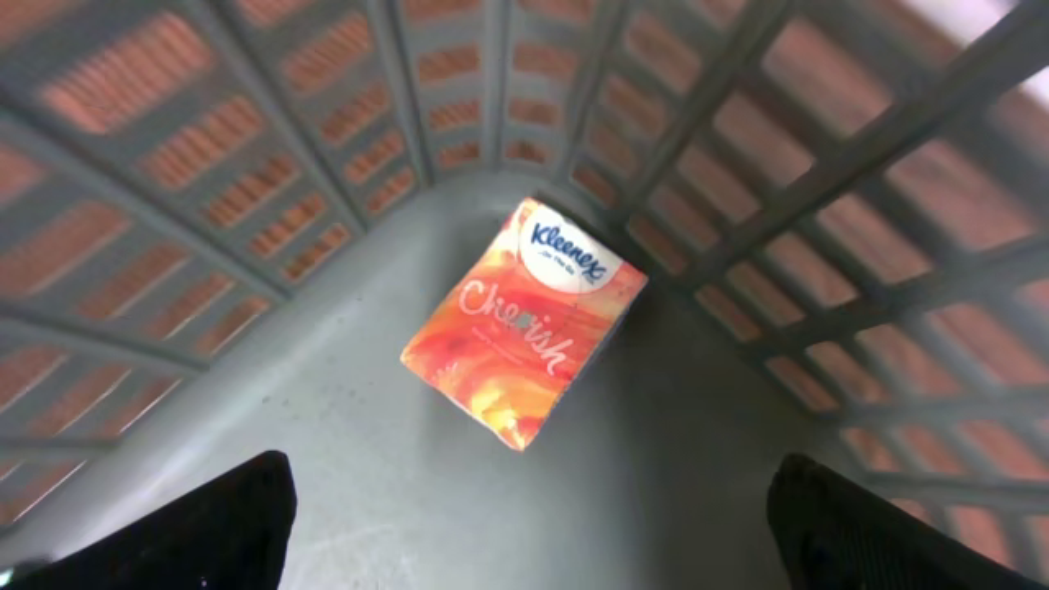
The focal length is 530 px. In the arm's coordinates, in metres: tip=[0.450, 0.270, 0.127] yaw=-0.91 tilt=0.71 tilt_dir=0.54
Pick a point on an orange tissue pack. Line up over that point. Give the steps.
Orange tissue pack: at (518, 326)
Going straight down, the gripper lands at: (496, 457)
Offset right in the image ≈ 0.005 m
Offset up in the image ≈ 0.043 m
Image right, in the arm's axes = (cos(yaw), sin(yaw)) = (cos(-0.91), sin(-0.91)) = (0.614, -0.790)
Image up, in the arm's axes = (-sin(yaw), cos(yaw)) = (0.790, 0.614)
Move = offset right * image right + offset up * image up = 0.005 * (0.614, -0.790) + 0.043 * (0.790, 0.614) = (0.037, 0.022) m
Target = tip + move = (0.450, 0.270) + (0.037, 0.022) = (0.487, 0.292) m
Distance to move = sqrt(0.037^2 + 0.022^2) = 0.043 m
Lined up before moving (within 0.02 m)? 0.043 >= 0.02, so no
